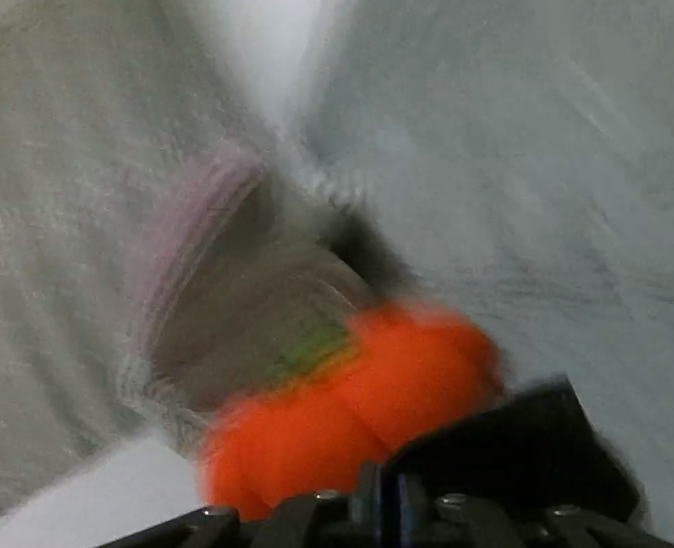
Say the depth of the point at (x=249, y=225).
94.2 centimetres
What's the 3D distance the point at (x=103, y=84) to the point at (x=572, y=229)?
254.9 centimetres
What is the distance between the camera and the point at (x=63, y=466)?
225.5 centimetres
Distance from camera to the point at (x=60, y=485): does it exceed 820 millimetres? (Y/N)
Y
